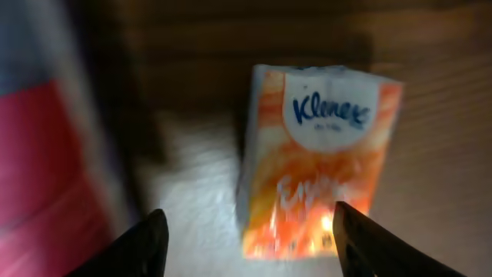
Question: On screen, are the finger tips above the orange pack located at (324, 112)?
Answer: No.

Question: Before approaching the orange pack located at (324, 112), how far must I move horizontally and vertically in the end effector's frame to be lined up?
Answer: It's 2.8 cm right and 4.2 cm up.

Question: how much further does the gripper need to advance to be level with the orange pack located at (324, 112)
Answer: About 1.2 cm, forward only.

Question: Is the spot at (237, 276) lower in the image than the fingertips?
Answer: Yes.

